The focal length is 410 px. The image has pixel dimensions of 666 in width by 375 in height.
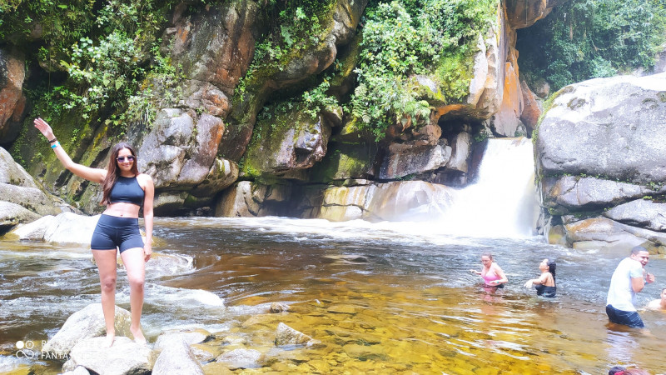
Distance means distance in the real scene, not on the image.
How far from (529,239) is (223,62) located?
11934 millimetres

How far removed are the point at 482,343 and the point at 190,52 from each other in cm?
1389

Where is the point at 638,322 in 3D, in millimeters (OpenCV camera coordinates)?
(3633, 1597, 4922)

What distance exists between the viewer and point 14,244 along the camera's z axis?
794 centimetres

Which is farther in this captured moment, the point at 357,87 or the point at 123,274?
the point at 357,87

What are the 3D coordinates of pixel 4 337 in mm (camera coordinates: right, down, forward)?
(-2845, 1294, 3590)

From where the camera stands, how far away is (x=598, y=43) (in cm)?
2439

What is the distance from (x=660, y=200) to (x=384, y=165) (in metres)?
9.47

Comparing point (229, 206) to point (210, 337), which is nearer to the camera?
point (210, 337)

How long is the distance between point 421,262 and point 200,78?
1033 cm

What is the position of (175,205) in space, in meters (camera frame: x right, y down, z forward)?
(-5.72, 0.65, 15.04)

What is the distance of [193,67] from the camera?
1452 cm

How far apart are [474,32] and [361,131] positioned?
5.70 meters

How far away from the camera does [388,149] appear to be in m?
17.8

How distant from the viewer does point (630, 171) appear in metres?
11.5

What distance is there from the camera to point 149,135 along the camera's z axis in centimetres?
1375

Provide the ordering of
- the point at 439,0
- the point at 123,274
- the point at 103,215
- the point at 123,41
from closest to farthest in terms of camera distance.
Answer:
the point at 103,215 < the point at 123,274 < the point at 123,41 < the point at 439,0

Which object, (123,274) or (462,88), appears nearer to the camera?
(123,274)

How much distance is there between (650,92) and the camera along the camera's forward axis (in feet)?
38.7

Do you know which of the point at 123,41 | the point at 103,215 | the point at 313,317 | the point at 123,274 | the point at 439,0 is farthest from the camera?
the point at 439,0

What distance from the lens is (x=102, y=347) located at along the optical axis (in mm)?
3121

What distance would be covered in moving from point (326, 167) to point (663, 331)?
45.4ft

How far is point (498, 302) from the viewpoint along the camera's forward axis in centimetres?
577
